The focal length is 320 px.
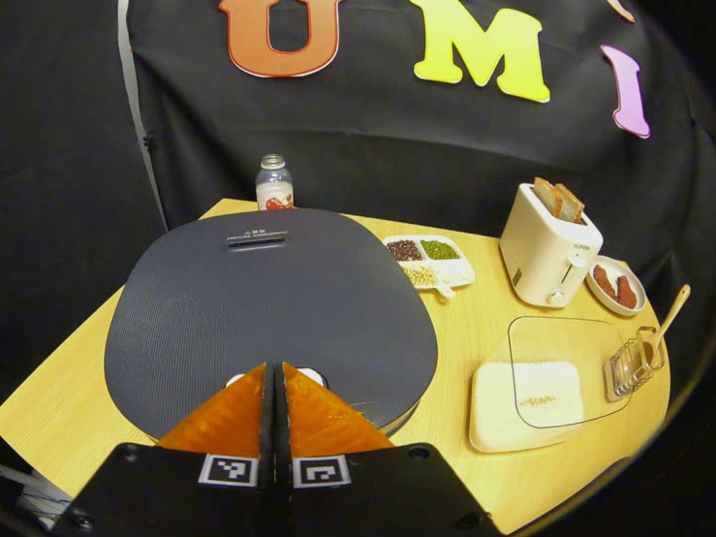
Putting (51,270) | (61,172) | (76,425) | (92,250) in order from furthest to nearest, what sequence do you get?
1. (92,250)
2. (51,270)
3. (61,172)
4. (76,425)

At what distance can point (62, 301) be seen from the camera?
591mm

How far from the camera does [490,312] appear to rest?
1.549 feet

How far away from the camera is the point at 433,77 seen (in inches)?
22.56

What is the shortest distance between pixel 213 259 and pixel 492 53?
77.8cm

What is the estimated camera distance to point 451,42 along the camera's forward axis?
511 millimetres

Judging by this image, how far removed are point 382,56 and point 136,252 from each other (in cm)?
95.0

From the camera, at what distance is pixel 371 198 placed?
2.533 feet

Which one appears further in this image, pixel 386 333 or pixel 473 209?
pixel 473 209

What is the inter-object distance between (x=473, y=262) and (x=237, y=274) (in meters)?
0.497

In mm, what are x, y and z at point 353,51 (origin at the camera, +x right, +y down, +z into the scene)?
(23, -551, 544)

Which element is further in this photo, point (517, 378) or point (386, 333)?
point (517, 378)

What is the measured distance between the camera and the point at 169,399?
0.401ft

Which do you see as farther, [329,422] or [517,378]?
[517,378]

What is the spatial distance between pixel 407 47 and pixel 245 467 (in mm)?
796

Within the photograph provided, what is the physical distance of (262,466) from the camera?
6.6cm

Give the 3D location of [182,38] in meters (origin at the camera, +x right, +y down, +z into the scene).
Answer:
(-0.404, -0.672, 0.480)

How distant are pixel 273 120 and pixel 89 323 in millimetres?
641

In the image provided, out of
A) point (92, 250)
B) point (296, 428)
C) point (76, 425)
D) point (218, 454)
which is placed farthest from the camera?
point (92, 250)

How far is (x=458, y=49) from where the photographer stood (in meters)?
0.521

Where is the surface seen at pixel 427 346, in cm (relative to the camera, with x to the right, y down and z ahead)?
(4.2, 5.2, 17.4)

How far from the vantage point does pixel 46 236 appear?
0.494m

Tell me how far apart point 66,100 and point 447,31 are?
95.8 centimetres
